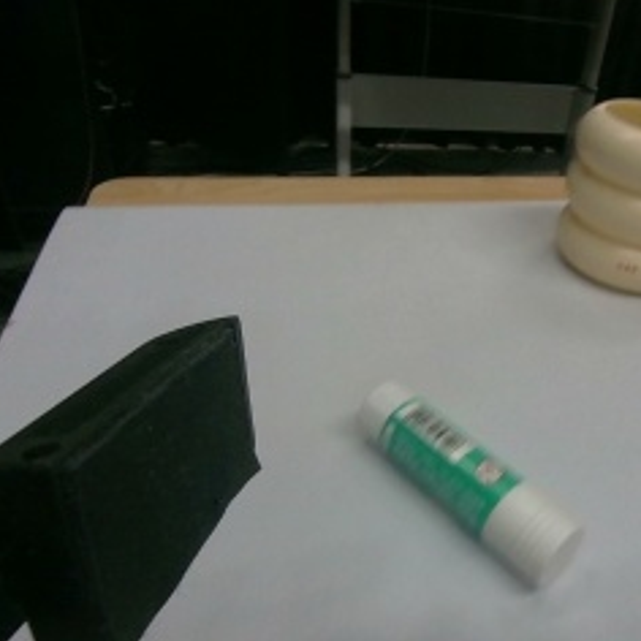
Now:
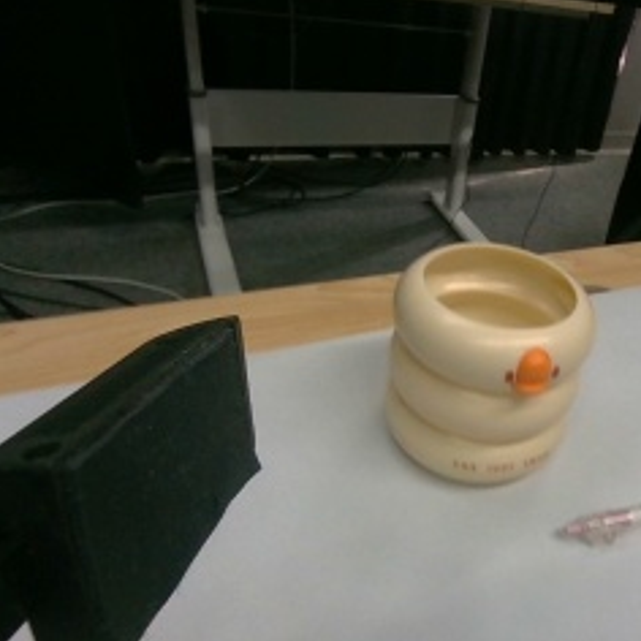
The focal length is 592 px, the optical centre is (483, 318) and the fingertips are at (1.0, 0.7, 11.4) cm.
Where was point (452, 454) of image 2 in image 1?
[617, 258]
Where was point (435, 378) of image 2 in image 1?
[610, 187]
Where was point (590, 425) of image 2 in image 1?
out of view
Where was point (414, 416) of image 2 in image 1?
[584, 229]
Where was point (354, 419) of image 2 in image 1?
[526, 250]
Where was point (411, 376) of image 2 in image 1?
[588, 190]
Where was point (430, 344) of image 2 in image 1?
[609, 157]
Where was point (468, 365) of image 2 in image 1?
out of view
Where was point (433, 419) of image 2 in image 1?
[602, 227]
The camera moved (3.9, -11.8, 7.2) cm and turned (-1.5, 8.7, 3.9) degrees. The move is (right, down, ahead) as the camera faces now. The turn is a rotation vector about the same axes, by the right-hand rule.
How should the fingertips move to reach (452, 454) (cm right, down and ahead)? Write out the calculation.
Same point in image 1: (617, 258)
Lens distortion: small
Corrected for the turn = (617, 258) rotated by (1.5, -8.7, -3.9) degrees = (520, 238)
Parallax in y = 238 − 454 = -216 px
Pixels from centre = 238 − 318 = -80 px
Depth = (focal length × move down − pixels from centre × move ahead) ÷ parallax = (592 × (-11.8) − (-80) × 7.2) ÷ (-216) = (-6985.6 − (-576)) ÷ (-216) = -6409.6 ÷ (-216) = 29.7 cm
Right of the camera = (x − centre x) × depth ÷ focal length = (452 − 483) × 29.7 ÷ 592 = -1.6 cm
Down from the camera = (y − centre y) × depth ÷ focal length = (454 − 318) × 29.7 ÷ 592 = 6.8 cm
Offset = (right, down, depth) − fingertips = (-1.6, 6.8, 29.7) − (1.0, 0.7, 11.4) = (-2.6, 6.1, 18.3) cm
Between the fingers? no
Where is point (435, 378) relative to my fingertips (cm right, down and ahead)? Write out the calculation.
Same point in image 1: (610, 187)
Lens distortion: small
Corrected for the turn = (610, 187) rotated by (1.5, -8.7, -3.9) degrees = (509, 168)
Parallax in y = 168 − 378 = -210 px
Pixels from centre = 168 − 318 = -150 px
Depth = (focal length × move down − pixels from centre × move ahead) ÷ parallax = (592 × (-11.8) − (-150) × 7.2) ÷ (-210) = (-6985.6 − (-1080)) ÷ (-210) = -5905.6 ÷ (-210) = 28.1 cm
Right of the camera = (x − centre x) × depth ÷ focal length = (435 − 483) × 28.1 ÷ 592 = -2.3 cm
Down from the camera = (y − centre y) × depth ÷ focal length = (378 − 318) × 28.1 ÷ 592 = 2.8 cm
Offset = (right, down, depth) − fingertips = (-2.3, 2.8, 28.1) − (1.0, 0.7, 11.4) = (-3.3, 2.1, 16.7) cm
Between the fingers? no
